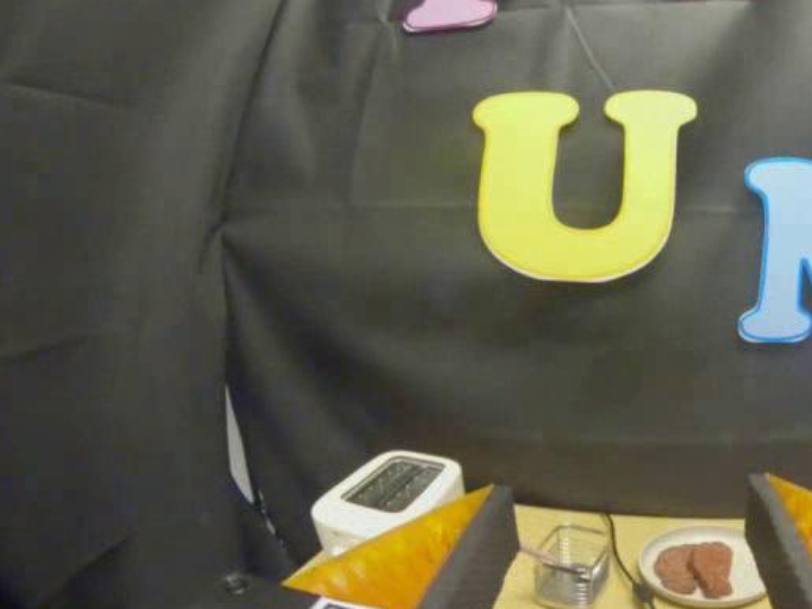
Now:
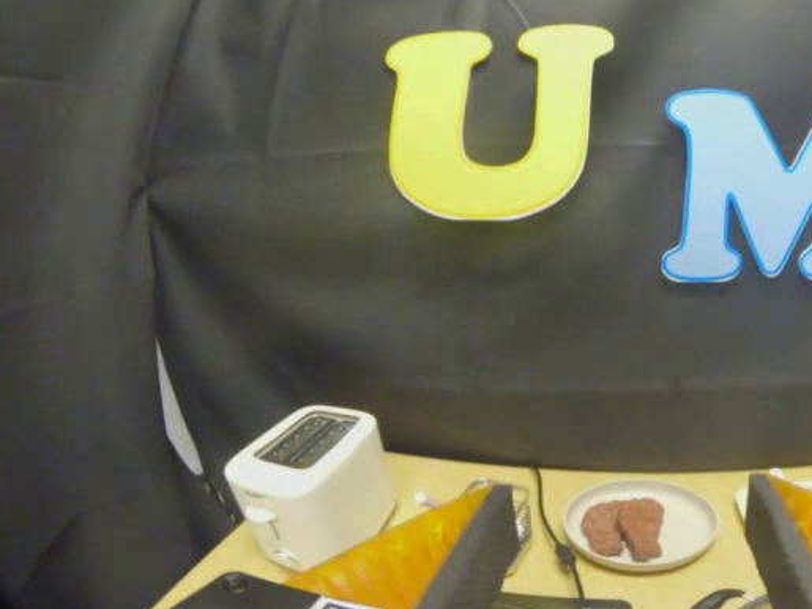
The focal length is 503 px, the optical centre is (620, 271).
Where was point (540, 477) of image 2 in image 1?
[612, 522]
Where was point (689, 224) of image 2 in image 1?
[766, 288]
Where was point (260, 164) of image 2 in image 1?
[342, 212]
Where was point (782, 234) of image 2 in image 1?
out of view
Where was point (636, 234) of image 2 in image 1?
[714, 296]
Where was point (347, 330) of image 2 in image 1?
[428, 378]
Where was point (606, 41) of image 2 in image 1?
[689, 109]
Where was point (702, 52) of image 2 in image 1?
[777, 119]
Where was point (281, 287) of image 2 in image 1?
[361, 334]
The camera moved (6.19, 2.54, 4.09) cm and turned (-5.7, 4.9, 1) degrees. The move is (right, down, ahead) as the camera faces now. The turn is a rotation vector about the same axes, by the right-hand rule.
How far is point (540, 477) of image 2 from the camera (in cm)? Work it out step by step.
Same point in image 1: (612, 522)
Lens distortion: too large to triangulate
Depth ≈ 79.1 cm
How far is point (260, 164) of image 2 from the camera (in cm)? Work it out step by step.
Same point in image 1: (342, 212)
Lens distortion: too large to triangulate
Depth ≈ 70.3 cm
